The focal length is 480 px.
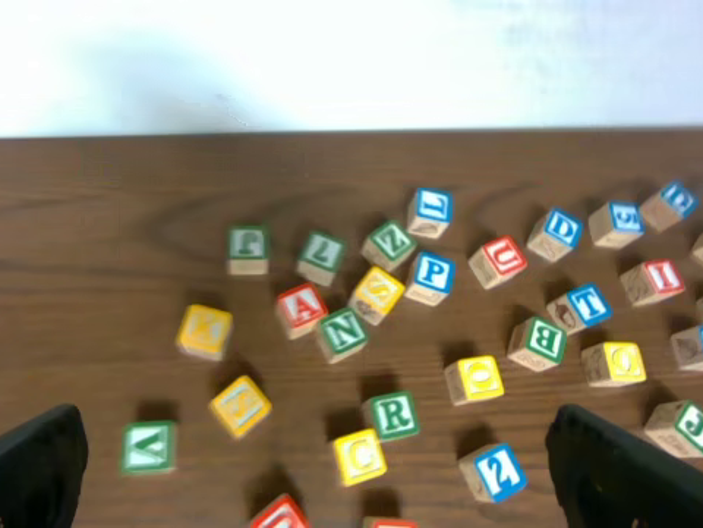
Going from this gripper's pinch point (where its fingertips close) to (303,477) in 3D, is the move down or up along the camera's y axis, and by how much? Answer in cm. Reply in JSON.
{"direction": "down", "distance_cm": 11.7}

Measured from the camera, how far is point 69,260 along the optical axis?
36.3 centimetres

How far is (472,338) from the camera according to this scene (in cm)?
40.0

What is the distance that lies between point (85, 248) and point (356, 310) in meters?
0.225

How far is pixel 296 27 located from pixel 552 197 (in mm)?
288

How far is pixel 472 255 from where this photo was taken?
1.417 feet

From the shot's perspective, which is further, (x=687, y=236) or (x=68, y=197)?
(x=687, y=236)

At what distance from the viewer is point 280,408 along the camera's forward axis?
34.9 centimetres

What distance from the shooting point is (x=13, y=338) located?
13.09 inches

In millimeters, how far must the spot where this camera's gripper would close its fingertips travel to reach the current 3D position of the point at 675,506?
59

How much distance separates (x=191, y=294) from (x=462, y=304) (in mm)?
224

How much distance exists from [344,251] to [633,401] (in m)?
0.266

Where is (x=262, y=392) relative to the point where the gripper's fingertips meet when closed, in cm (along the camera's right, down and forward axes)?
(-5.8, 6.2, 25.6)

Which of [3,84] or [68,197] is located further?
[68,197]

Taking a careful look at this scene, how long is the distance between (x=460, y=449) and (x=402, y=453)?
0.149 ft

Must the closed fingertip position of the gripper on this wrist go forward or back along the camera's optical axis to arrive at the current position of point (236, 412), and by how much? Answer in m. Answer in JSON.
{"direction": "forward", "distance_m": 0.220}

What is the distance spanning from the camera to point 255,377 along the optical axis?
35.4 cm

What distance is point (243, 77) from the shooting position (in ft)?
1.226

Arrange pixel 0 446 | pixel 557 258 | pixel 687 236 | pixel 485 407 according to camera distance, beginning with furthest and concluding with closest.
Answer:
pixel 687 236, pixel 557 258, pixel 485 407, pixel 0 446

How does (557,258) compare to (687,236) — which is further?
(687,236)

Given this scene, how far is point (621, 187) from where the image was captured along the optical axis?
49.4cm

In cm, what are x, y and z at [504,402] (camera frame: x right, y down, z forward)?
(11.9, 10.9, 38.3)

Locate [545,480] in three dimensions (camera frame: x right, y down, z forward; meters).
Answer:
(0.144, 0.162, 0.366)

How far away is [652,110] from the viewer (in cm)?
51.3

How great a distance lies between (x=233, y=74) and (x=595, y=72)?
320 millimetres

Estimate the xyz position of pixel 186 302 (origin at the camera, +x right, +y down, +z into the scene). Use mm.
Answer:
(-131, 31, 367)

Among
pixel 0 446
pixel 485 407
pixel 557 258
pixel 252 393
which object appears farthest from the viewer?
pixel 557 258
